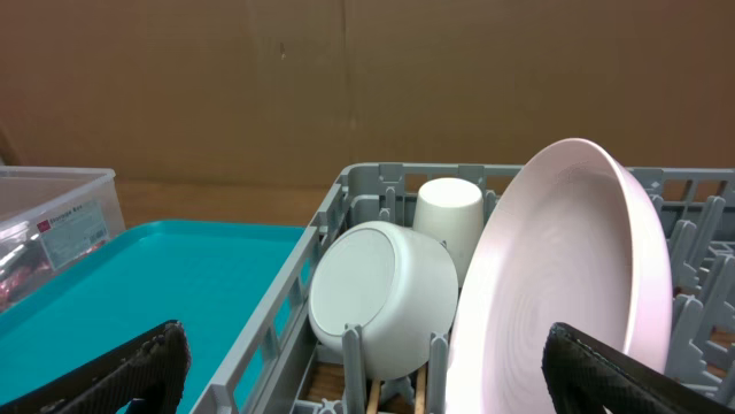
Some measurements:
Centering the tool tip on the teal tray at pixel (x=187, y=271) calls for a sideways translation of 212mm to the left.
The distance from the fingertips to the round white dish at pixel (x=570, y=265) is 165mm.
The lateral move that lines the hand up with the grey dish rack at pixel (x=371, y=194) is 7mm to the right.
The horizontal offset in the image from the tool tip to the cup at pixel (x=448, y=216) is 70mm to the right.
